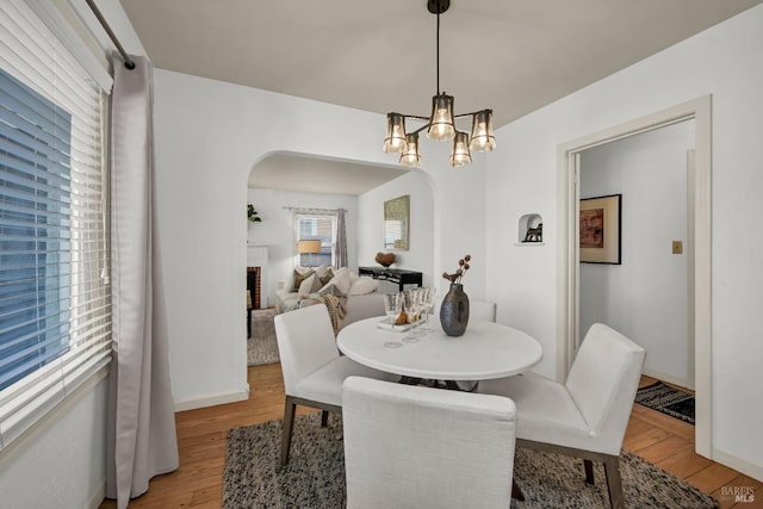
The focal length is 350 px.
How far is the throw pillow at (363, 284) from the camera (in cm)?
421.1
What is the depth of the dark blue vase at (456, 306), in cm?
185.9
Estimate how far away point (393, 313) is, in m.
1.98
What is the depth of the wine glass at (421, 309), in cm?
209.4
